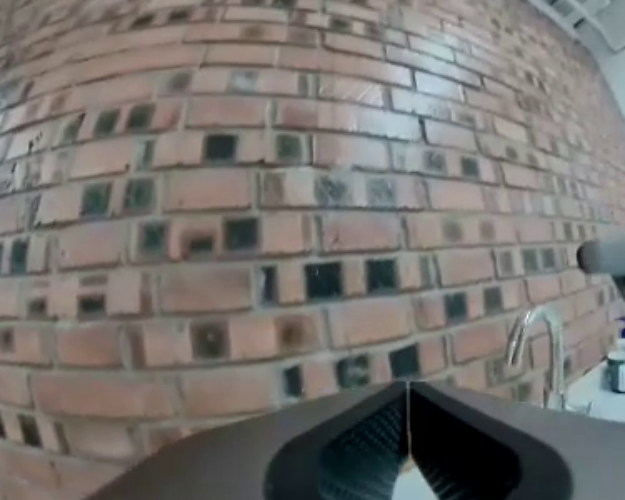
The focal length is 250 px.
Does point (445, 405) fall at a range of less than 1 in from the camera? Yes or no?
no
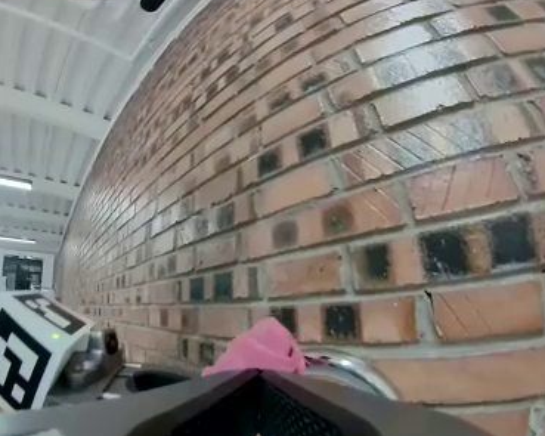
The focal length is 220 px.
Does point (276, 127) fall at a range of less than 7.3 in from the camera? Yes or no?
no
